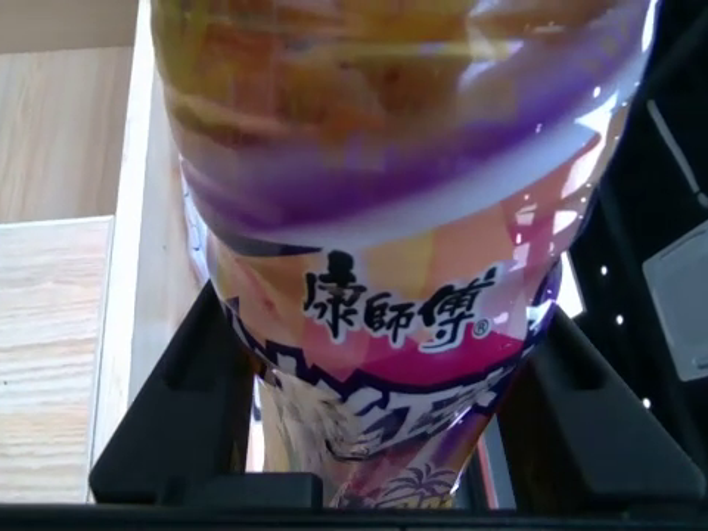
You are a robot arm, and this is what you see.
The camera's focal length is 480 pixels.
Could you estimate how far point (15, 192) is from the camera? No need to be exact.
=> About 99 cm.
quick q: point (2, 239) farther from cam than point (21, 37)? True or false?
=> False.
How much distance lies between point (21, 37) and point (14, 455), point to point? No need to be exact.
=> About 116 cm.
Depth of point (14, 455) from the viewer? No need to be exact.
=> About 24 cm.
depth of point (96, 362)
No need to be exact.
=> About 27 cm.
